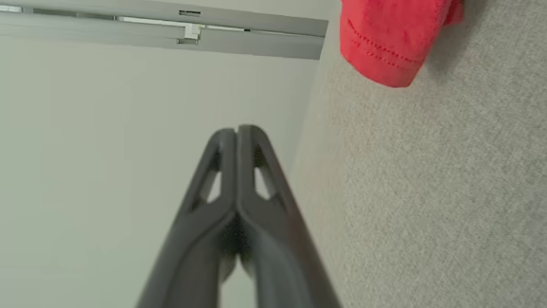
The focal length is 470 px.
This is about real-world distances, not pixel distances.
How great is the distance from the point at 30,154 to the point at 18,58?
10.7 cm

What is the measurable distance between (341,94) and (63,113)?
0.921ft

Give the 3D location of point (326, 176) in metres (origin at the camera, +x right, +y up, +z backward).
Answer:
(0.034, -0.014, -0.311)

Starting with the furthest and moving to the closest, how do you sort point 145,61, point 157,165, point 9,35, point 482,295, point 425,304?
point 157,165 → point 145,61 → point 9,35 → point 425,304 → point 482,295

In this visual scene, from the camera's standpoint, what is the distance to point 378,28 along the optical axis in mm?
193

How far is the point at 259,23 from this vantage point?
467 millimetres

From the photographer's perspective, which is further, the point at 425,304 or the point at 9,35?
the point at 9,35

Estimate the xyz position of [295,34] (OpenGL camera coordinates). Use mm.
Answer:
(23, 121, -463)

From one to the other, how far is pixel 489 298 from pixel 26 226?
1.638 feet

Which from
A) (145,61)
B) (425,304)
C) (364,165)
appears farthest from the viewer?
(145,61)

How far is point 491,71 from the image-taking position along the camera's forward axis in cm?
17.4

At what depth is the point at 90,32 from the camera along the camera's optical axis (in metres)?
0.39

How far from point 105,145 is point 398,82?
1.173 ft

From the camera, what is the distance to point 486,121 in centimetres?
17.7

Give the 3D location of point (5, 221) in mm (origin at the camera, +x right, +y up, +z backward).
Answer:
(-299, -76, -502)

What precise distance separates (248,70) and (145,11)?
0.469 feet

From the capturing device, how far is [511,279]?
171 millimetres

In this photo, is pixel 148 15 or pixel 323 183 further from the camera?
pixel 148 15

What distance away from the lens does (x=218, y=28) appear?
447 mm

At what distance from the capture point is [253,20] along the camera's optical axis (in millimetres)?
464

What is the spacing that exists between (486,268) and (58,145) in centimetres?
40.1

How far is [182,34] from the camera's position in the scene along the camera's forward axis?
0.43 m
